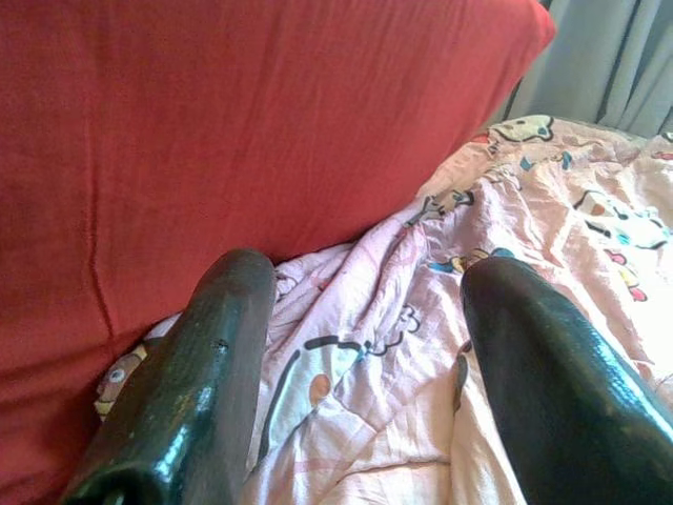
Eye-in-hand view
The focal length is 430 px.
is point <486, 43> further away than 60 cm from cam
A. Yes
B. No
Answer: B. No
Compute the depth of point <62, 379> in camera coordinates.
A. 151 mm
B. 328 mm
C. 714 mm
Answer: B. 328 mm
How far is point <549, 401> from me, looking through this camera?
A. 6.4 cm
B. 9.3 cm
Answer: A. 6.4 cm
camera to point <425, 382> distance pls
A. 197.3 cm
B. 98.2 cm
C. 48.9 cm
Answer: C. 48.9 cm
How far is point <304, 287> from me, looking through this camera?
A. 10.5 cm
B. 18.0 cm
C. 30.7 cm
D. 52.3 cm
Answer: D. 52.3 cm
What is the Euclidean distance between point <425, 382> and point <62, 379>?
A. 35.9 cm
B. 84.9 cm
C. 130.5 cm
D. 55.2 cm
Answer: A. 35.9 cm
